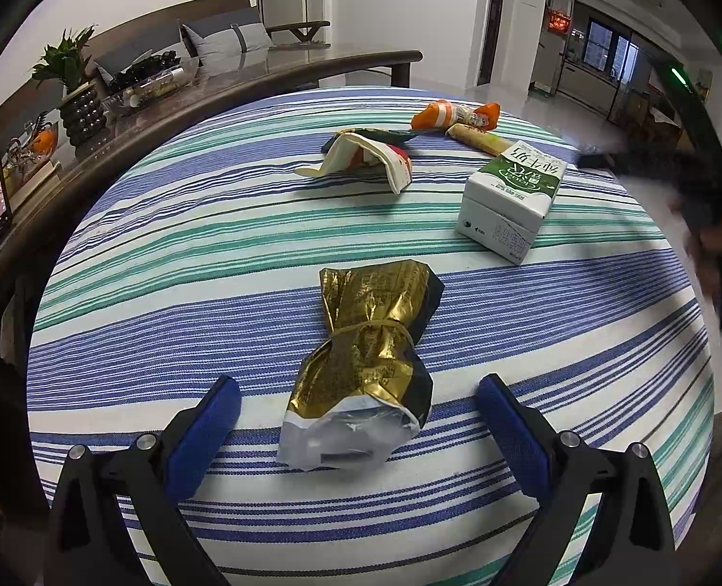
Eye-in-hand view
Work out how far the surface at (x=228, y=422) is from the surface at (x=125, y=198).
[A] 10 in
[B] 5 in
[A] 10 in
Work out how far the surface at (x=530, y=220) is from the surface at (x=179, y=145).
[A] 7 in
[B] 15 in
[B] 15 in
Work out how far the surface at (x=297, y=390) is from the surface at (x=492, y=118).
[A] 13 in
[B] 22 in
[A] 13 in
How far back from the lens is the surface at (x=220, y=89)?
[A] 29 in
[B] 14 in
[B] 14 in
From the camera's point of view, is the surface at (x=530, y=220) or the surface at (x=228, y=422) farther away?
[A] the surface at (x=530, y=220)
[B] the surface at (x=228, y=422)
[A] the surface at (x=530, y=220)
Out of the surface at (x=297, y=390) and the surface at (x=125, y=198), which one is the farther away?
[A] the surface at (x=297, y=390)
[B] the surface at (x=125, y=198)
[B] the surface at (x=125, y=198)
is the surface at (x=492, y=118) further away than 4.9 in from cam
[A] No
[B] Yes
[B] Yes
